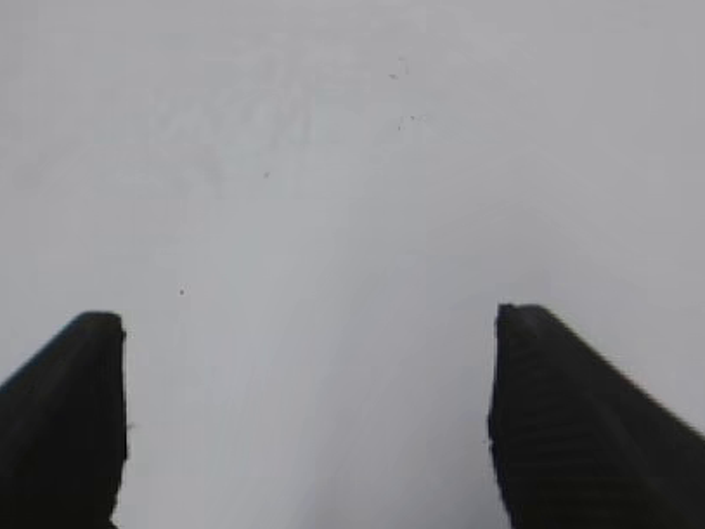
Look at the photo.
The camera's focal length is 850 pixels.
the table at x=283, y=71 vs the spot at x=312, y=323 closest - The spot at x=312, y=323.
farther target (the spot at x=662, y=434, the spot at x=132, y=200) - The spot at x=132, y=200.
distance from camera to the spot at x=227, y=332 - 0.380 meters.
